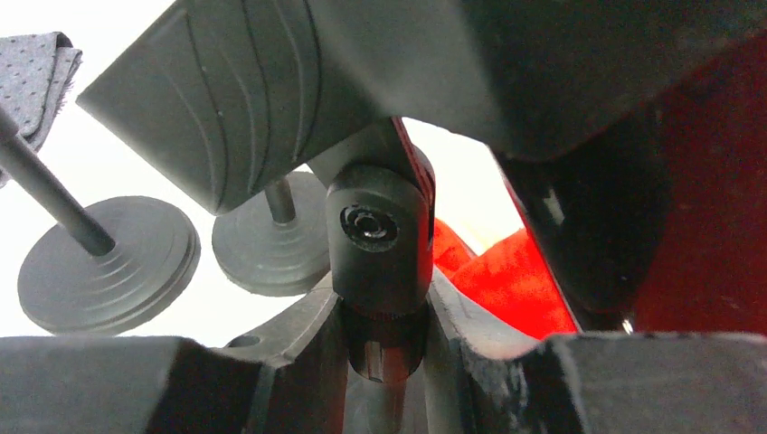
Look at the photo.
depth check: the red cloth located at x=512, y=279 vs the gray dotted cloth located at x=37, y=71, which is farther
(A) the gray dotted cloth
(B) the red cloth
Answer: (A) the gray dotted cloth
